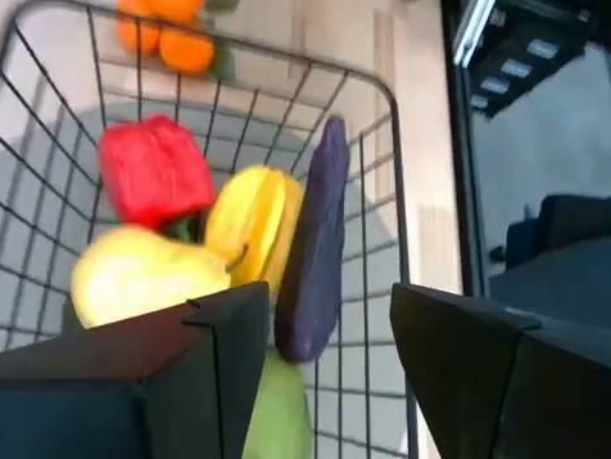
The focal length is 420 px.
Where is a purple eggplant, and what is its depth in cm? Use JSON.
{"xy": [313, 253], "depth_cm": 25.2}
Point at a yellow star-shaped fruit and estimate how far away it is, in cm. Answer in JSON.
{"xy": [252, 226], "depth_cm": 28.1}
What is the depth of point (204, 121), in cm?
35.2
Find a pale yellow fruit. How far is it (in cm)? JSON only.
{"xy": [139, 279], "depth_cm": 22.5}
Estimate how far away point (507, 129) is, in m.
1.54
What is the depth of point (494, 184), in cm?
143.9
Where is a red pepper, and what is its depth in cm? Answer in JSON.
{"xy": [150, 169], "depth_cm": 25.5}
